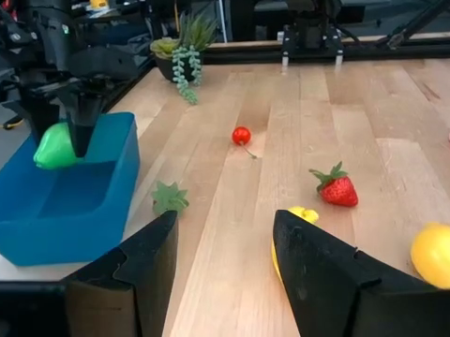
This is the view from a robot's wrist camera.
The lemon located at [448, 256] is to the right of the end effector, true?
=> Yes.
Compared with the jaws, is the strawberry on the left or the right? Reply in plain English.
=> Right, as far as I can tell.
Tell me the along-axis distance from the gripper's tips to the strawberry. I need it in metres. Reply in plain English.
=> About 0.18 m along the axis.
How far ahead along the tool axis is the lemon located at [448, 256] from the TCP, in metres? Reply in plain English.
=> Still 0.08 m.
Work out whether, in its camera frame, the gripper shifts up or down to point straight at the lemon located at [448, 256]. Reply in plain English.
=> Go down to aim at the lemon located at [448, 256].
